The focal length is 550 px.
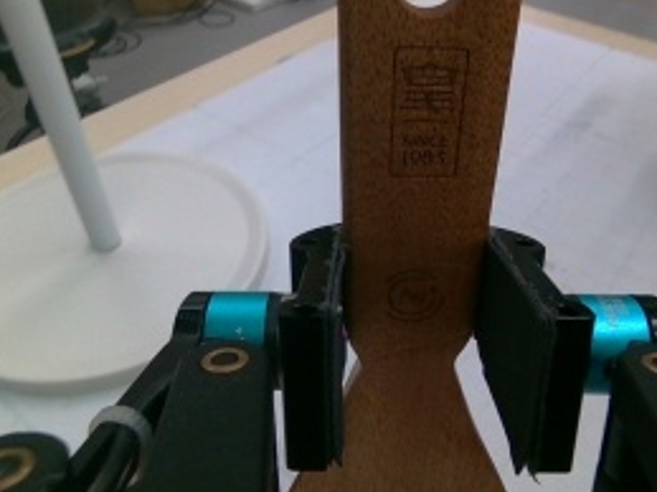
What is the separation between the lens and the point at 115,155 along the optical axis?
17.15 inches

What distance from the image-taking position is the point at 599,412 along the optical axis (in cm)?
28.2

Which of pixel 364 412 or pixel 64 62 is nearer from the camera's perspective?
pixel 364 412

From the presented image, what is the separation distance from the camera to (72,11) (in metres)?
1.185

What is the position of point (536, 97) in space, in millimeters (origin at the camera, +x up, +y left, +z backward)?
(146, -205, -530)

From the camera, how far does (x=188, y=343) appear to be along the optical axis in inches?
3.16

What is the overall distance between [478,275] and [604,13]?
9.036 ft

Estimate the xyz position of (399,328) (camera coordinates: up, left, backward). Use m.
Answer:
(-0.014, -0.013, -0.096)

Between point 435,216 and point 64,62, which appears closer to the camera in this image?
point 435,216

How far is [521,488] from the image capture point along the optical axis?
25.9cm

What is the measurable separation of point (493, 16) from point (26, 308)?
0.324 m

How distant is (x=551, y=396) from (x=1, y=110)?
199.2 centimetres

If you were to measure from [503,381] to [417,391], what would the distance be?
0.74 inches

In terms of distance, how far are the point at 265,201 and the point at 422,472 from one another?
32.7 cm

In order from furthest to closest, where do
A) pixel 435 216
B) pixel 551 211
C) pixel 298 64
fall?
pixel 298 64
pixel 551 211
pixel 435 216

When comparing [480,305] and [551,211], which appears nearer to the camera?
[480,305]

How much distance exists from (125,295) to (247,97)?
0.259m

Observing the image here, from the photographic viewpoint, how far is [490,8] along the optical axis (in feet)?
0.258

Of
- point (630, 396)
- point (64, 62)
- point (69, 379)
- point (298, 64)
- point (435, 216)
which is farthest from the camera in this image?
point (64, 62)

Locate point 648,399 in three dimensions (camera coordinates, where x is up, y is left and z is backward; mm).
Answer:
(-17, -36, -59)

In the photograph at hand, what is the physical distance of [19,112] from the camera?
171.4cm

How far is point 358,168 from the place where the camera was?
8.7 centimetres

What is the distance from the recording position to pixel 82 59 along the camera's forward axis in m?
1.144
